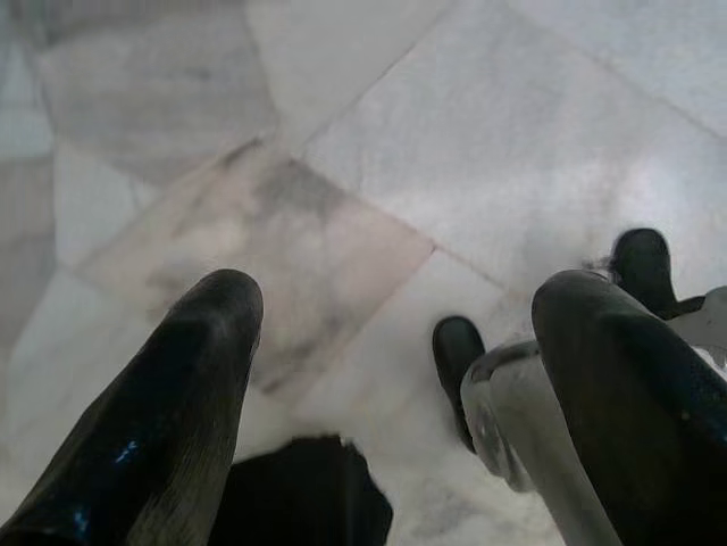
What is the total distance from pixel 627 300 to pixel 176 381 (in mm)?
75

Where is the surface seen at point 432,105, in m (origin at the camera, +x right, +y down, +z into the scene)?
(0.087, -0.236, 0.623)

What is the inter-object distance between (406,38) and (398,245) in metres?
0.28

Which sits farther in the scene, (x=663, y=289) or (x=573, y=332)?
(x=663, y=289)

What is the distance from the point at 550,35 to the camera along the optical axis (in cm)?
61.4

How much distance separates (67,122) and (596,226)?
760 millimetres

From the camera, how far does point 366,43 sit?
2.037 feet

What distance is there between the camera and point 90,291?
653mm

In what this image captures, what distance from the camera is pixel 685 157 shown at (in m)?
0.62

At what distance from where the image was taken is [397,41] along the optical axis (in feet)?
2.03

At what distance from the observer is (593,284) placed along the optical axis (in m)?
0.09

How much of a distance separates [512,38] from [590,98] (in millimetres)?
133

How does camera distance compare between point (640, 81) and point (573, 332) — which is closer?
point (573, 332)

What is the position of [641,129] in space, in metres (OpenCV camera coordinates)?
(0.371, -0.203, 0.618)

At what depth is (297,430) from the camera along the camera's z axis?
0.65 meters

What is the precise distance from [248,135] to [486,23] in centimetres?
36.1

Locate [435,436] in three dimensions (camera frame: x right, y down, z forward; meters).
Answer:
(0.094, 0.222, 0.642)

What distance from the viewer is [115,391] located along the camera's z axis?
6.1 cm

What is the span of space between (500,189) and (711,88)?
31.4 cm

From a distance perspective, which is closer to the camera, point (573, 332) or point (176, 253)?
point (573, 332)

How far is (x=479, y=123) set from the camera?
622mm
